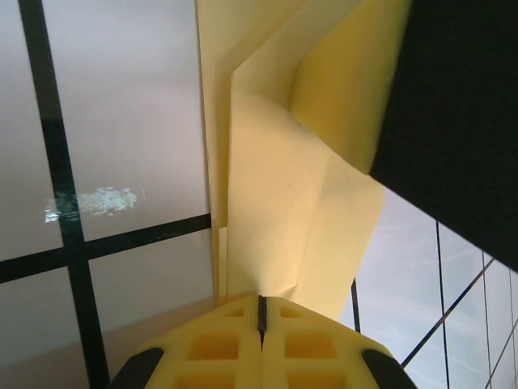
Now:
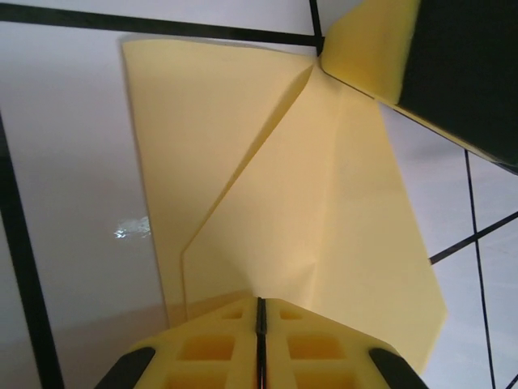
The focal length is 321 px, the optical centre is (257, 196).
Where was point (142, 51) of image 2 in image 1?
out of view
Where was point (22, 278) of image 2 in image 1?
[31, 40]
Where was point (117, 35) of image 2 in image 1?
out of view
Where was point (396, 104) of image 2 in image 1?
moved
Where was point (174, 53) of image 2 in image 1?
out of view
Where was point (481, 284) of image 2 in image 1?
hidden
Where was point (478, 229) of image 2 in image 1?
hidden
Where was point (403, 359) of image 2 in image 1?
on the gripper
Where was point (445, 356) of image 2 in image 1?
[409, 264]
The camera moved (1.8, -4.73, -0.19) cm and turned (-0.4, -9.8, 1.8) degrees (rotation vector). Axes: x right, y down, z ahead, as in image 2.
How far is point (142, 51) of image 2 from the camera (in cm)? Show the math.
Same point in image 1: out of view, so can't triangulate
Depth by eye ≈ 8.4 cm
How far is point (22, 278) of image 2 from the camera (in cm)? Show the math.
Same point in image 1: (31, 40)
Lens distortion: small
With the camera's turn undone = (31, 40) rotated by (0.4, 9.8, -1.8) degrees = (100, 58)
Parallax in y = 58 − 278 = -220 px
Pixels from centre = 58 − 196 = -138 px
Depth = (focal length × move down − pixels from centre × move ahead) ÷ parallax = (321 × (-4.73) − (-138) × (-0.19)) ÷ (-220) = (-1518.33 − 26.22) ÷ (-220) = -1544.55 ÷ (-220) = 7.0 cm
